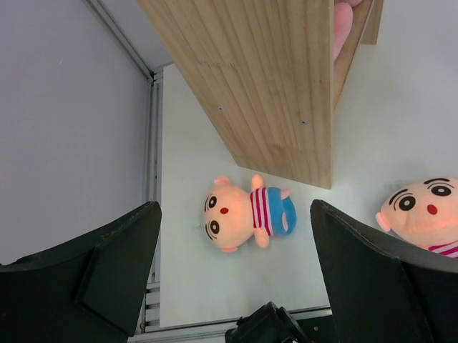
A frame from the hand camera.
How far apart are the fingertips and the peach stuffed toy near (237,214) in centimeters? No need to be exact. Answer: 33cm.
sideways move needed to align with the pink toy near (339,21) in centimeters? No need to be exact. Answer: Right by 12cm.
